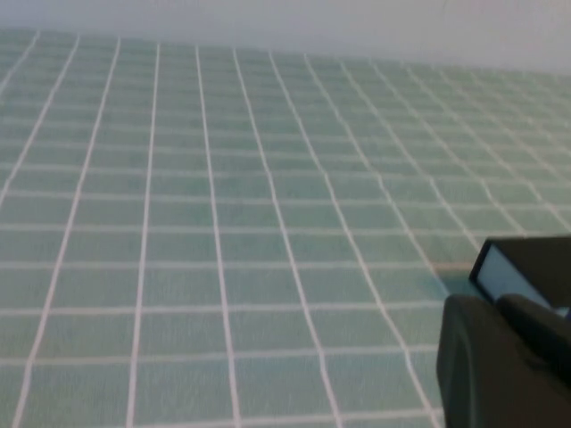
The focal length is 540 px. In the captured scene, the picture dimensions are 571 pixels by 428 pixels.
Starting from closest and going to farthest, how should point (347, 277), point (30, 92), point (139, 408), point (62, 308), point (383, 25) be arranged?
point (139, 408)
point (62, 308)
point (347, 277)
point (30, 92)
point (383, 25)

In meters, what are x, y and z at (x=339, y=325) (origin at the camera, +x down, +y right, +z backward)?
(0.060, 0.033, -0.311)

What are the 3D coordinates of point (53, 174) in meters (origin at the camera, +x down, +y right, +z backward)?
(-0.036, -0.173, -0.411)

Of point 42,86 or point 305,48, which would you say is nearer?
point 42,86

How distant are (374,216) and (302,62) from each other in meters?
0.359

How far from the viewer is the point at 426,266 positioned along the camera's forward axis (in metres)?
0.369

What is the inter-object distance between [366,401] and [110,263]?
6.82 inches

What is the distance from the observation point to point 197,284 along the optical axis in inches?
12.85

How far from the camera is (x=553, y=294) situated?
0.303 metres

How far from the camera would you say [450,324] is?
4.24 inches

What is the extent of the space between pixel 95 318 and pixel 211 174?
0.581 feet

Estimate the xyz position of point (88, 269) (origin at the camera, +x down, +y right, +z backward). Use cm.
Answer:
(2.9, -11.6, -32.6)

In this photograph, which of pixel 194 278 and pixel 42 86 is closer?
pixel 194 278

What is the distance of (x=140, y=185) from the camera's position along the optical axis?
412 mm

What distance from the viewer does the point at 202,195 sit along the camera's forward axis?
1.348 feet

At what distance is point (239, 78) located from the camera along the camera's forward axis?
629mm

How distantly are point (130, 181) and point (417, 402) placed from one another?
0.864 ft

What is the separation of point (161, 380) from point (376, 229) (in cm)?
20.1

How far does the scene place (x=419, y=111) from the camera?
2.013 ft

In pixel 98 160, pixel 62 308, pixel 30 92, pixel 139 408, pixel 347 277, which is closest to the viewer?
pixel 139 408

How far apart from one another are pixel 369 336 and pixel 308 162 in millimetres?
209

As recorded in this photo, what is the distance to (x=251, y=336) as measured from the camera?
29.6cm

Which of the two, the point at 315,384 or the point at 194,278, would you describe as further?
the point at 194,278
